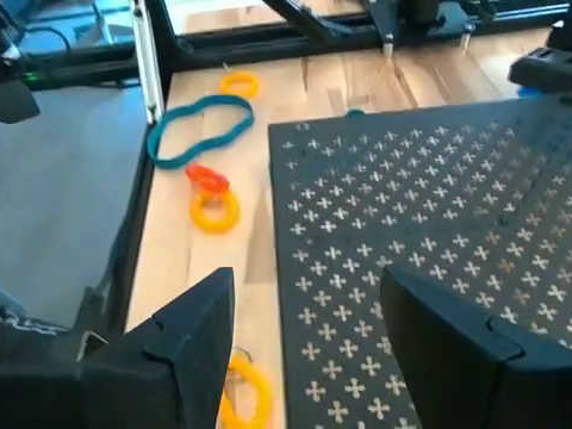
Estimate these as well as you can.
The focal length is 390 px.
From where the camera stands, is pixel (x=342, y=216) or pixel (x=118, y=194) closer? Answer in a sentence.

Comparing how far pixel (x=342, y=216) and pixel (x=118, y=194) are from the camera, the nearer is pixel (x=342, y=216).

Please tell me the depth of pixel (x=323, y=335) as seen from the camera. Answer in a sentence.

Pixel (x=323, y=335) appears at a camera distance of 17.1 cm.

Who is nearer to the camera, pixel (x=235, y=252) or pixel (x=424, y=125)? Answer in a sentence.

For pixel (x=235, y=252) versus pixel (x=424, y=125), closer to the camera is pixel (x=424, y=125).

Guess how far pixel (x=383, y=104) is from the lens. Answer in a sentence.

The camera is separated from pixel (x=383, y=104) by 47.4 cm.

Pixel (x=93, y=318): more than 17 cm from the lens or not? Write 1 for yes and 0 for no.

1

